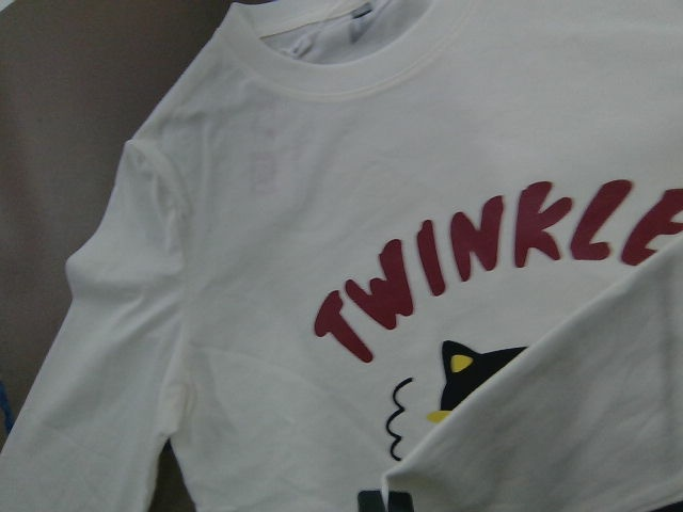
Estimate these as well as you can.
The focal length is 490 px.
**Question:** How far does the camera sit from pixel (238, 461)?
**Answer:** approximately 33.9 centimetres

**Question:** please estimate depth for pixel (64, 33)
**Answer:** approximately 41.1 centimetres

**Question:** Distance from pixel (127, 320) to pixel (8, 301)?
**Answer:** approximately 12.9 centimetres

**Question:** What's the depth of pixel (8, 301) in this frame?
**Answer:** approximately 42.0 centimetres

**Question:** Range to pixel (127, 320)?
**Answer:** approximately 37.6 centimetres

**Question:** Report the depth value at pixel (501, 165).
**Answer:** approximately 29.3 centimetres

